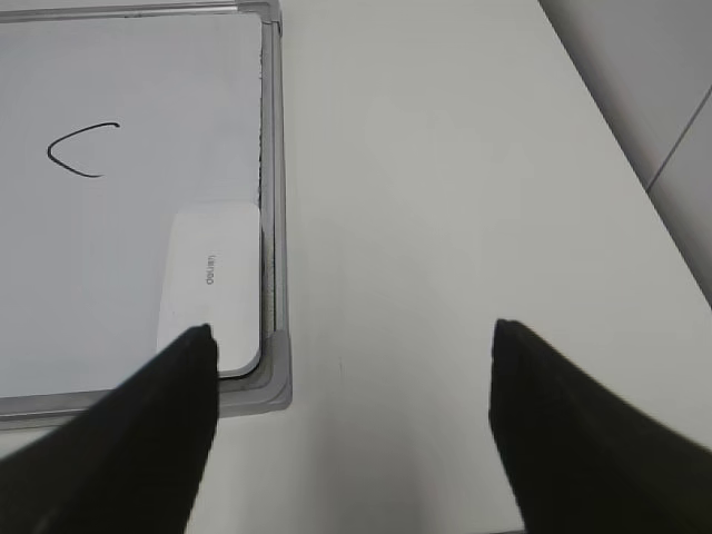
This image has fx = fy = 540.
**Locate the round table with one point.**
I don't see the round table anywhere in the frame.

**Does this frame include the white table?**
yep

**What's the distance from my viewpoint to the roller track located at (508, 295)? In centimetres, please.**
I can't see the roller track here.

